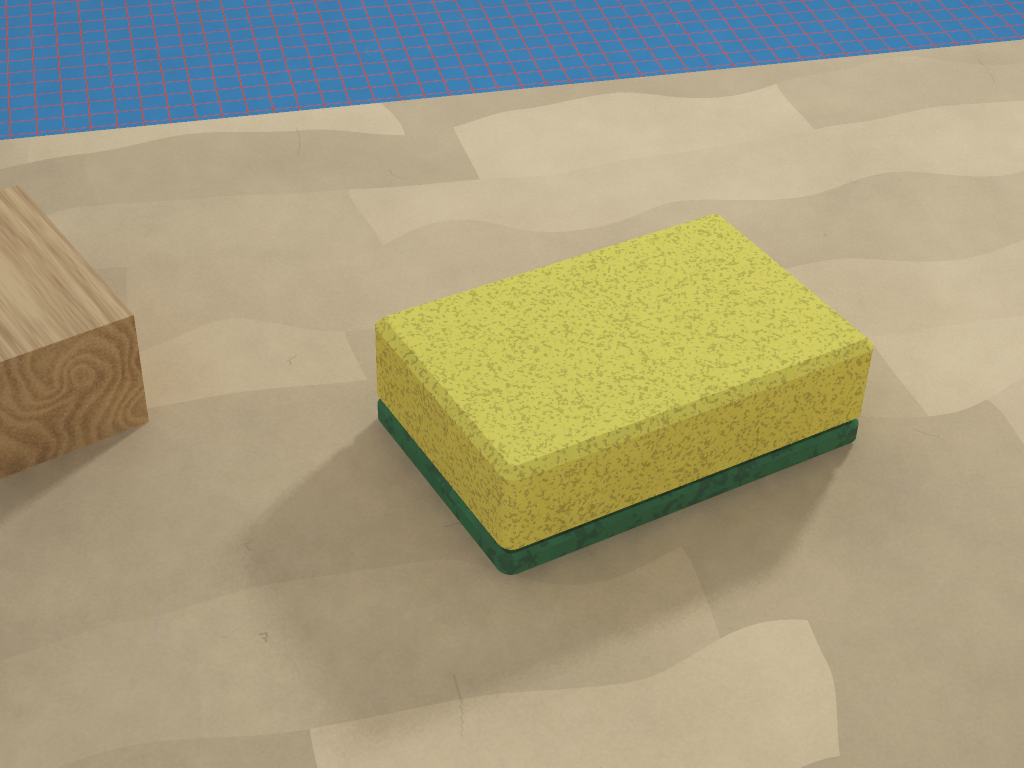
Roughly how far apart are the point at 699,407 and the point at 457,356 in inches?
2.02

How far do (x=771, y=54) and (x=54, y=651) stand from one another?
5.804 feet

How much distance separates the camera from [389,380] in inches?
14.59

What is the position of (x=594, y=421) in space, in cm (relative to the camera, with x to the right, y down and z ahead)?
(1.6, 0.7, 34.3)

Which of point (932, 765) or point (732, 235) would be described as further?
point (732, 235)

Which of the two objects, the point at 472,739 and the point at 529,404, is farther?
the point at 529,404

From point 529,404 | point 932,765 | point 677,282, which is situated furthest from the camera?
point 677,282

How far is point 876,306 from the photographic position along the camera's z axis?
0.425 meters

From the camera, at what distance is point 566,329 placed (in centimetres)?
36.6

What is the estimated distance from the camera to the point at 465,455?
0.345 meters

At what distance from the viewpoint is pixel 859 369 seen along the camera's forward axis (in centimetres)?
36.8

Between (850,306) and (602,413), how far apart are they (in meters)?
0.106

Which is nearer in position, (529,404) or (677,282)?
(529,404)

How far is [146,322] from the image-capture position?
0.412 meters

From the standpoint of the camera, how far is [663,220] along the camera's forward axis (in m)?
0.453

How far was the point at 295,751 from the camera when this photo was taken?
31.2cm

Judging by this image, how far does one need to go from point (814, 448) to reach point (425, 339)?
88 mm

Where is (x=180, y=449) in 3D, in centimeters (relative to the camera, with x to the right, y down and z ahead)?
(-7.2, 1.4, 37.6)

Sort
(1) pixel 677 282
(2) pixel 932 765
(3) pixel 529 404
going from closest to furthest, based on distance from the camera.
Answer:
(2) pixel 932 765 < (3) pixel 529 404 < (1) pixel 677 282

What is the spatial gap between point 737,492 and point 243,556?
10.5 centimetres

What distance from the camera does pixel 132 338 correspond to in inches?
14.49

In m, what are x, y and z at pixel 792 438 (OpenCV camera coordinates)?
(0.060, 0.012, 0.370)

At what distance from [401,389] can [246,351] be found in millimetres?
56
